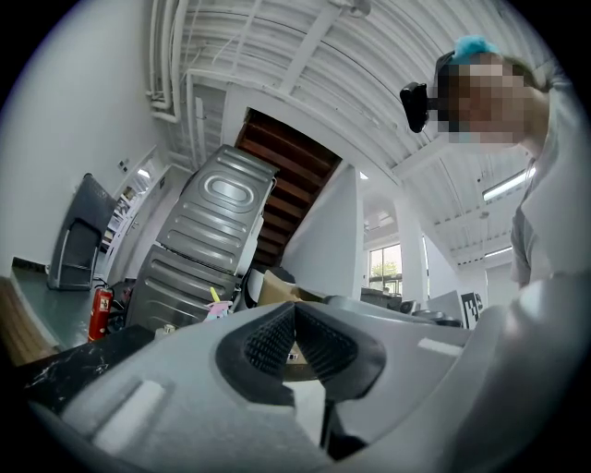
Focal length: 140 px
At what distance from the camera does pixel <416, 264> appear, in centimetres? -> 129.2 centimetres
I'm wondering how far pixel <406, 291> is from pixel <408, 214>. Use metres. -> 1.014 metres
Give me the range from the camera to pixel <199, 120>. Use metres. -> 1.257 metres
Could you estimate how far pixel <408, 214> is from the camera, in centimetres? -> 158.8 centimetres
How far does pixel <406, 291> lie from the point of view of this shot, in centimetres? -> 129.4 centimetres
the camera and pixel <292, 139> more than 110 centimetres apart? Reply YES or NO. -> YES
